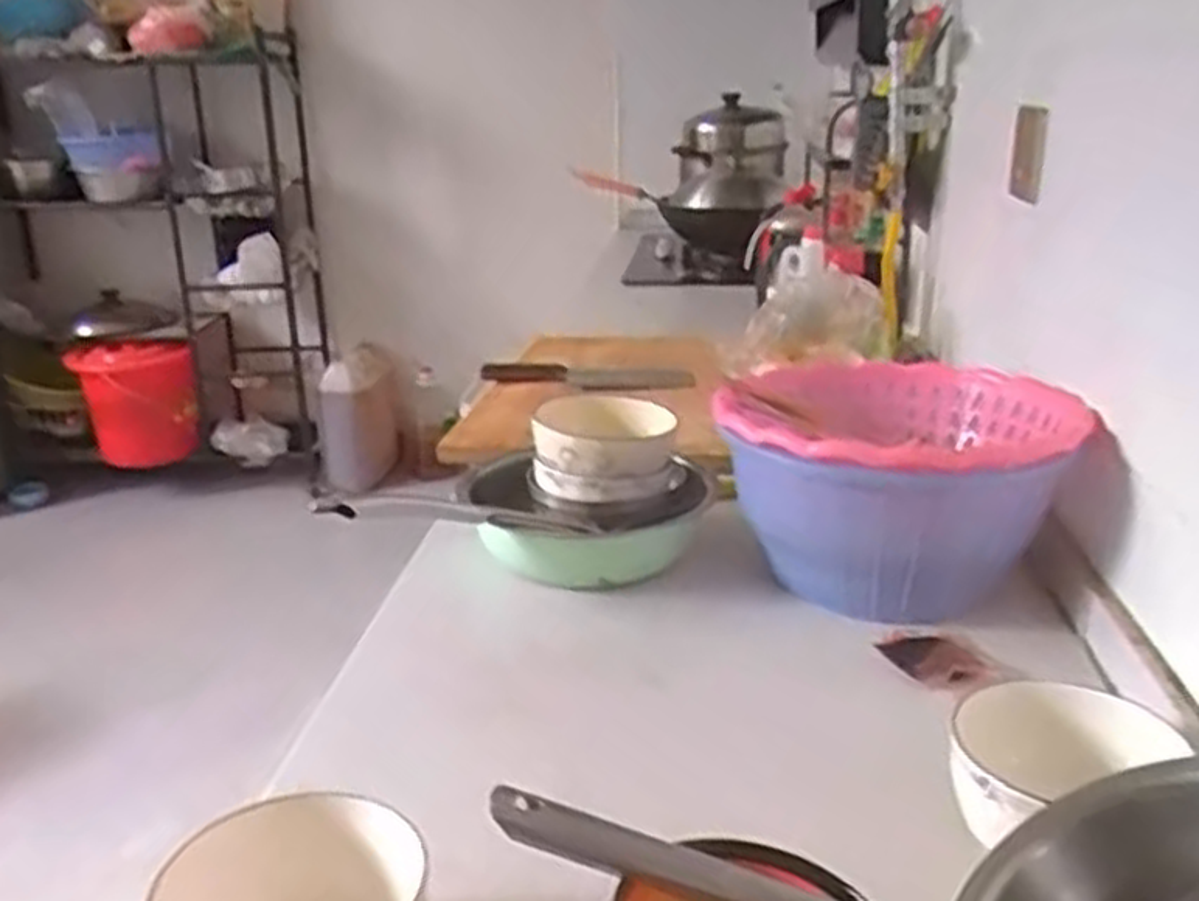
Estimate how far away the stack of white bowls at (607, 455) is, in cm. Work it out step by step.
Edges: (532, 472), (683, 473)
Actual size ≈ 14.1 cm
Size in the image = √((683 - 532)² + (473 - 472)²) = 151 px
Focal length ≈ 1090 px
Depth = focal length × actual size / size in the image = 1090 × 14.1 / 151 = 101.8 cm
